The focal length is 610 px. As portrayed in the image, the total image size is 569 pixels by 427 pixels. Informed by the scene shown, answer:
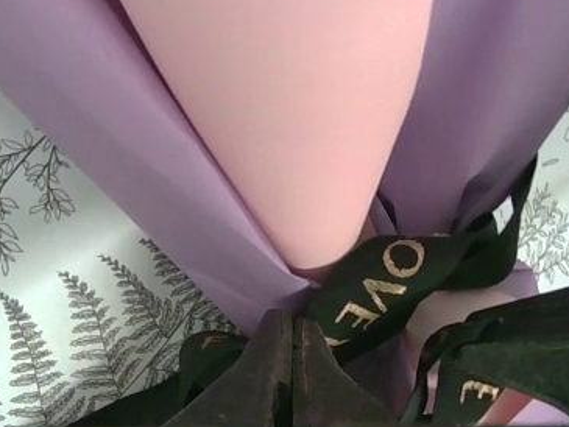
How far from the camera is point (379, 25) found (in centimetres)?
9.6

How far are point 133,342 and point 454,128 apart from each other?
4.63 inches

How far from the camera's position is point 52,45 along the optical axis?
10.9 centimetres

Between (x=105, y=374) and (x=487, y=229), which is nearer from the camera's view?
(x=487, y=229)

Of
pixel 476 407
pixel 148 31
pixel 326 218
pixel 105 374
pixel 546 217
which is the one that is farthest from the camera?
pixel 546 217

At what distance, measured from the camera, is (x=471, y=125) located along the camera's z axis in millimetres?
167

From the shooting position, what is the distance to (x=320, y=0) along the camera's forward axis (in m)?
0.090

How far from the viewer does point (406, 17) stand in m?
0.097

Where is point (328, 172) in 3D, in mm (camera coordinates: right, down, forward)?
(9, -8, 121)

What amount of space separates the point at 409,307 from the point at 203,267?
5.3 cm

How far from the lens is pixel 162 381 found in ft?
0.656

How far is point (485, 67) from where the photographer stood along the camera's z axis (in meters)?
0.163

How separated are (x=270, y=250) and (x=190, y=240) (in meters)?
0.019

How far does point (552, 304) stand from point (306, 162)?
0.073m

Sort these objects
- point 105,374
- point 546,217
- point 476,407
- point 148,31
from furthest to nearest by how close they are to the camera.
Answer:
1. point 546,217
2. point 105,374
3. point 476,407
4. point 148,31

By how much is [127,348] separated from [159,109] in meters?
0.102

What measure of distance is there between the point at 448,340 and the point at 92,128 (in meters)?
0.103

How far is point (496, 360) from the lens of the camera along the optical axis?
149mm

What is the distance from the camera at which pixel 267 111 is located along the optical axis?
10.8 cm

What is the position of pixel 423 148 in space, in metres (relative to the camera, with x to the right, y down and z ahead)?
(0.039, -0.018, 0.175)

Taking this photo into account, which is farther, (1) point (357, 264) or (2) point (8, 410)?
(2) point (8, 410)

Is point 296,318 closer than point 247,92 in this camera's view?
No

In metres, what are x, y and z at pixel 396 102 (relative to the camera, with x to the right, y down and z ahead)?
(0.021, -0.020, 0.113)
